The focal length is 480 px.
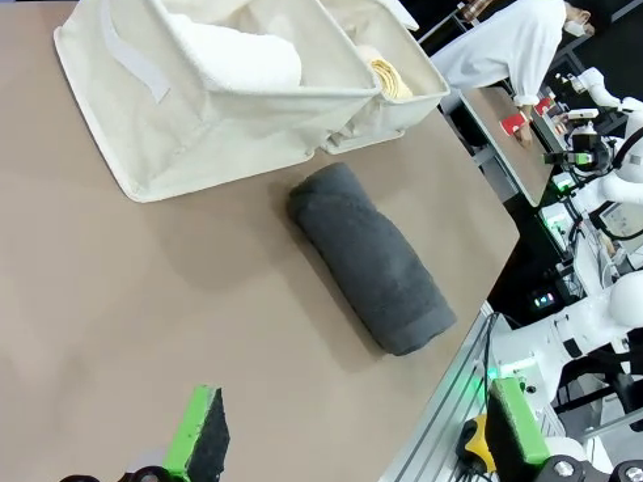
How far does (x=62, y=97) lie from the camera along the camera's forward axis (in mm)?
373

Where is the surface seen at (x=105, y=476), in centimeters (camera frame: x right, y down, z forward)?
(-13.9, 14.6, 25.4)

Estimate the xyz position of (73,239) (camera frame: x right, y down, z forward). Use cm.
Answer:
(-18.5, -0.3, 32.3)

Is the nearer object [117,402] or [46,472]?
[46,472]

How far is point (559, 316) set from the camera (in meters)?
0.91

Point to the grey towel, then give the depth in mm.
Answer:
(372, 277), 464 mm

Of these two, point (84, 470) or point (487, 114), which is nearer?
point (84, 470)

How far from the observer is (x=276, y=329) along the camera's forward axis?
0.42 meters

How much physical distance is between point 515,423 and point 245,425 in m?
0.28

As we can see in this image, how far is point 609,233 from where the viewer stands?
2522 millimetres

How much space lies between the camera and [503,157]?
1.85 m

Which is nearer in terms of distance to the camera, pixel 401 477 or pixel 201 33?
pixel 201 33

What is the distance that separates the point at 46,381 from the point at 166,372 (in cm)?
9.2

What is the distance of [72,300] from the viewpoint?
0.985 feet

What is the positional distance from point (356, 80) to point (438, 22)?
3.50 meters

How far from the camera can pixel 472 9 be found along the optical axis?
3116mm

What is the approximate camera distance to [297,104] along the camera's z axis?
0.41 meters

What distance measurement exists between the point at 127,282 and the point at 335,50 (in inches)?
14.32
